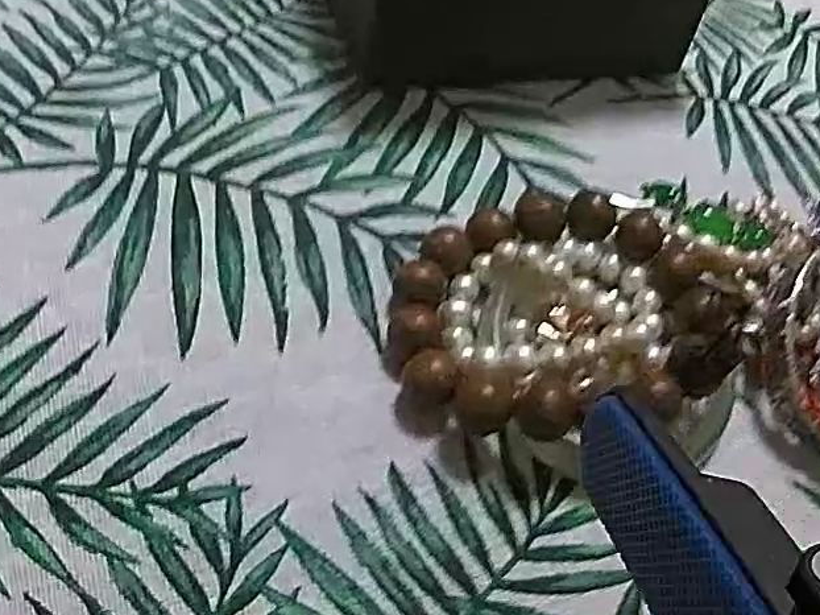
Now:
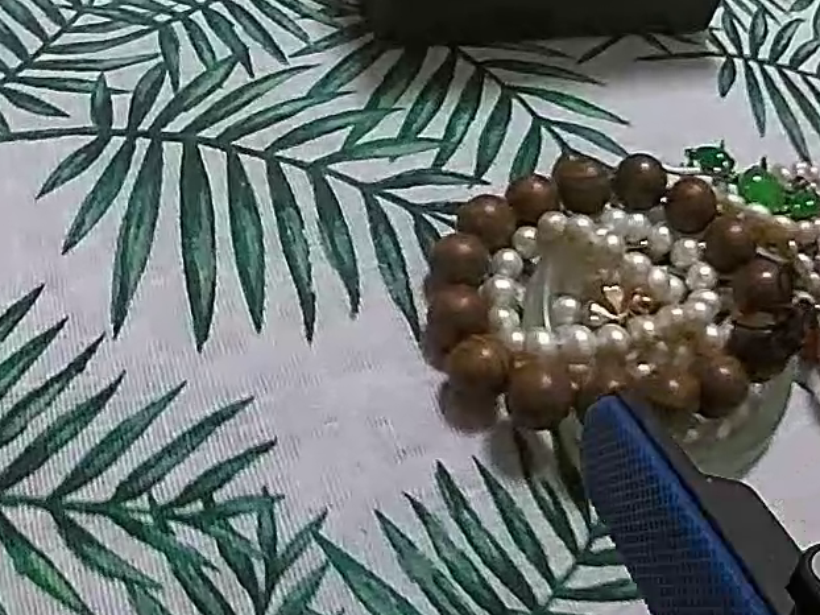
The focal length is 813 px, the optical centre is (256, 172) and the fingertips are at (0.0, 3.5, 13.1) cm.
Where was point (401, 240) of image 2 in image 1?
[369, 266]
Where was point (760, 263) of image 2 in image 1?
[702, 290]
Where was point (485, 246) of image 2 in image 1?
[444, 271]
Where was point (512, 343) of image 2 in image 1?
[461, 358]
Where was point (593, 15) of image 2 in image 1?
[568, 59]
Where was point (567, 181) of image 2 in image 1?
[524, 214]
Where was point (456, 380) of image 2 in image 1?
[409, 390]
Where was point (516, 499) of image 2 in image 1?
[461, 498]
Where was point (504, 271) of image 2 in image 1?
[460, 294]
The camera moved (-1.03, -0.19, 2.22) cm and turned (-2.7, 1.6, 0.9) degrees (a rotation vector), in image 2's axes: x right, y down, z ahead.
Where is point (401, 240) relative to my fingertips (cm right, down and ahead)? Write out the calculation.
Same point in image 1: (369, 266)
Lens distortion: small
Without the rotation = (369, 266) rotated by (2.7, -1.6, -0.9) degrees = (347, 226)
Disparity in x = 347 - 401 = -54 px
Pixels from centre = 347 - 256 = 91 px
Depth = (focal length × move right - pixels from centre × move ahead) / disparity = (813 × (-1.03) - 91 × 2.22) / (-54) = (-837.39 - 202.02) / (-54) = -1039.41 / (-54) = 19.2 cm
Right of the camera = (x - centre x) × depth / focal length = (401 - 256) × 19.2 / 813 = 3.4 cm
Down from the camera = (y - centre y) × depth / focal length = (240 - 172) × 19.2 / 813 = 1.6 cm
Offset = (right, down, depth) - fingertips = (3.4, 1.6, 19.2) - (0.0, 3.5, 13.1) = (3.4, -1.9, 6.1) cm
Is that point where the fingertips would close? no
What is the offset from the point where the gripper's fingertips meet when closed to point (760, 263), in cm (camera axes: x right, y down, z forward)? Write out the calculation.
Same point in image 1: (702, 290)
Lens distortion: too large to triangulate
Depth by eye ≈ 16.0 cm
Right of the camera ≈ 11.6 cm
Down from the camera ≈ 2.1 cm
Offset = (right, down, depth) - fingertips = (11.6, 2.1, 16.0) - (0.0, 3.5, 13.1) = (11.6, -1.4, 2.9) cm
Is that point where the fingertips would close? no
